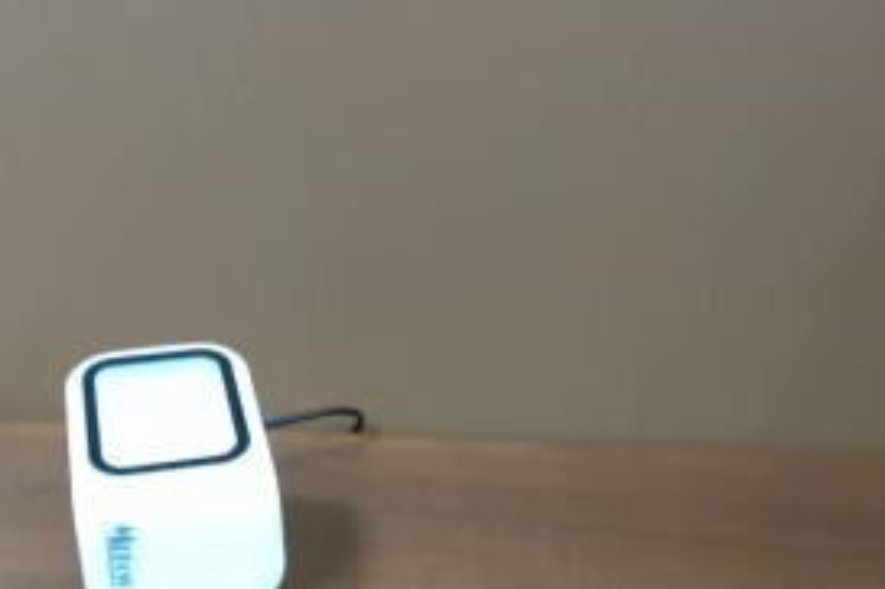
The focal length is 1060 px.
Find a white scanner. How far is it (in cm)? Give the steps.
Position in the image: (174, 476)
Edges: (74, 493), (271, 469)
Apparent span = sqrt((271 - 74)^2 + (493 - 469)^2) = 198 px
Physical span: about 8.7 cm
Depth = focal length * physical span / apparent span = 1060 * 8.7 / 198 = 46.6 cm
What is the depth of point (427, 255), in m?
0.604
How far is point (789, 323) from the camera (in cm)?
58.7
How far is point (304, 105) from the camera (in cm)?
58.0
